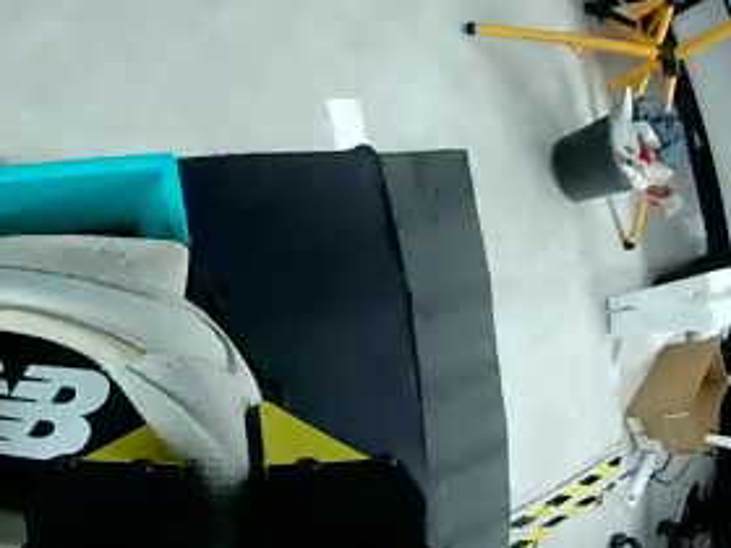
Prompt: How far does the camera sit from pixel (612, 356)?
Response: 1.82 m

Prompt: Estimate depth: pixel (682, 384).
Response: 1.74 m

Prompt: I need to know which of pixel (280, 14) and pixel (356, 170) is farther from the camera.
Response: pixel (280, 14)

